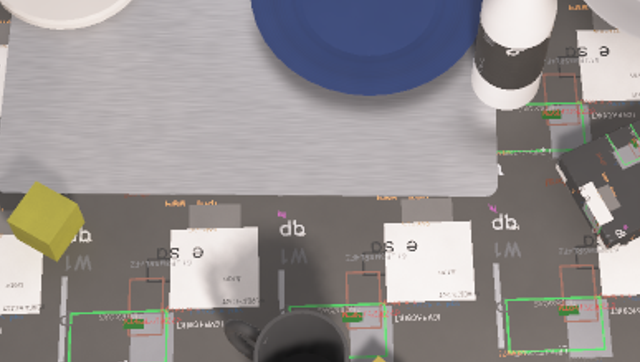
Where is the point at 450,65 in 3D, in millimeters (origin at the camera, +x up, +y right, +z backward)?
(101, 114, -1402)

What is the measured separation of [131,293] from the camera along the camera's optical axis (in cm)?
134.5

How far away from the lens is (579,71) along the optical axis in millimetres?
1417

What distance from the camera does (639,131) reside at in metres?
1.36

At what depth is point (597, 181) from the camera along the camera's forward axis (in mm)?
1346

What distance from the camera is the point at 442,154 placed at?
1387 mm

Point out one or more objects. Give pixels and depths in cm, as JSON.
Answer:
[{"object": "box", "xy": [622, 185], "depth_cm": 134.4}, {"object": "bottle", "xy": [516, 23], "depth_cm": 126.7}]

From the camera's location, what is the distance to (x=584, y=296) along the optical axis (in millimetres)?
1336

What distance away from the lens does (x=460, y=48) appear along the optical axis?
140.9cm

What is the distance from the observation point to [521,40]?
1.28 m
